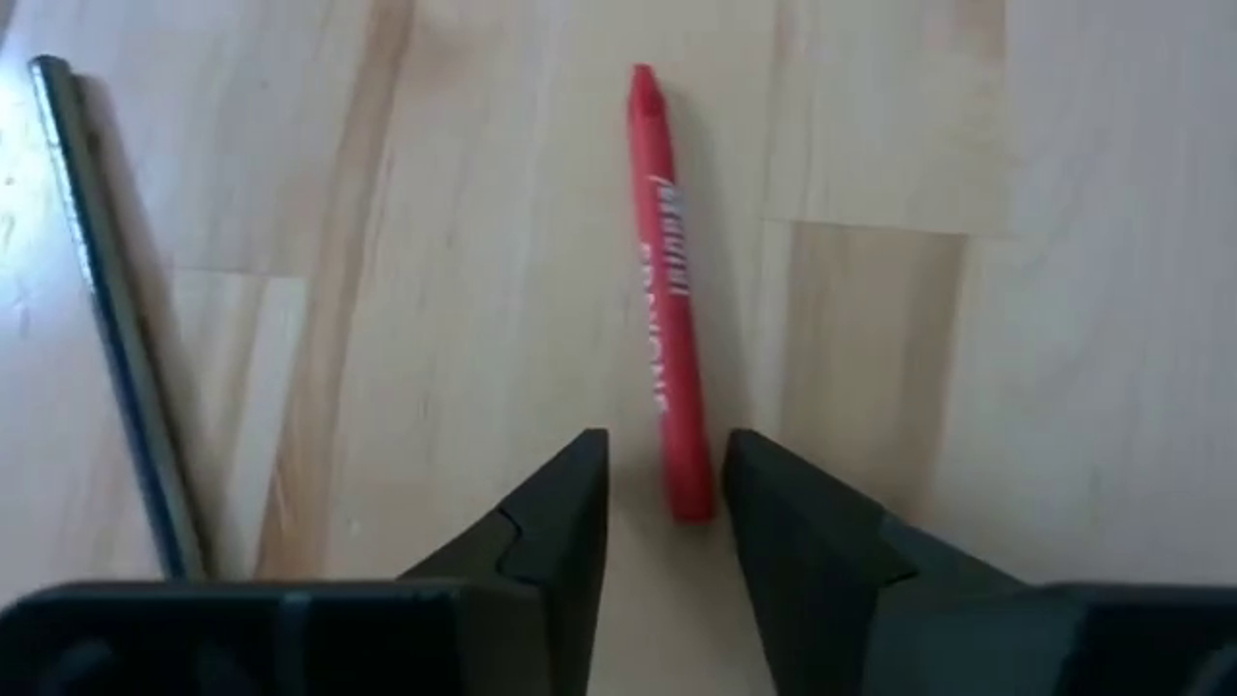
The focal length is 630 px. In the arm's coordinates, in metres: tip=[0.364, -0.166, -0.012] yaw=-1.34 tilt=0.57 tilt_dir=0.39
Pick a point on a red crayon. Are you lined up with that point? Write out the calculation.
Red crayon: pixel (663, 290)
Spot straight below the gripper: (680, 462)
Error right in the image ≈ -0.002 m
Error up in the image ≈ 0.029 m
Image right, in the arm's axes = (cos(yaw), sin(yaw)) = (cos(-1.34), sin(-1.34)) = (0.229, -0.973)
Image up, in the arm's axes = (-sin(yaw), cos(yaw)) = (0.973, 0.229)
Move = error right × image right + error up × image up = -0.002 × (0.229, -0.973) + 0.029 × (0.973, 0.229) = (0.028, 0.009) m
New position = tip + move = (0.364, -0.166) + (0.028, 0.009) = (0.392, -0.157) m
Length of the move = √(0.028² + 0.009²) = 0.029 m
Lined up (within 0.02 m)? 0.029 ≥ 0.02, so no
